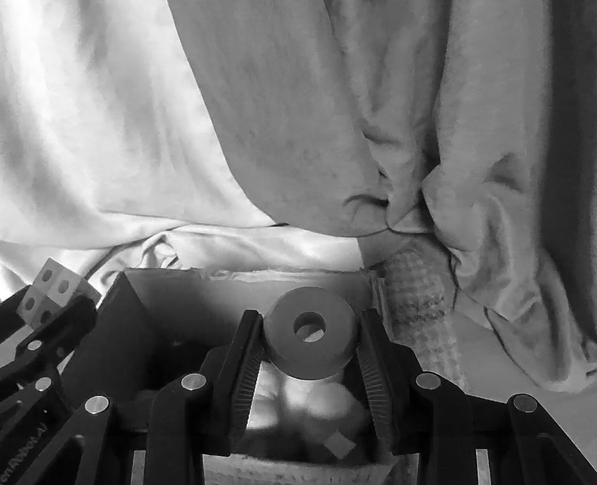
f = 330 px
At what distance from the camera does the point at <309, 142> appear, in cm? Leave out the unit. 31
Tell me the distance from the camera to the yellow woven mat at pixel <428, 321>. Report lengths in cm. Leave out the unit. 38
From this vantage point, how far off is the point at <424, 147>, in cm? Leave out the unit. 34
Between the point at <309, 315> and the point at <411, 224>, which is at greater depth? point at <411, 224>
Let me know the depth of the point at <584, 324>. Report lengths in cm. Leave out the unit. 26
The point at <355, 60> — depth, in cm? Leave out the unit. 26
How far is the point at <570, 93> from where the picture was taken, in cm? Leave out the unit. 23
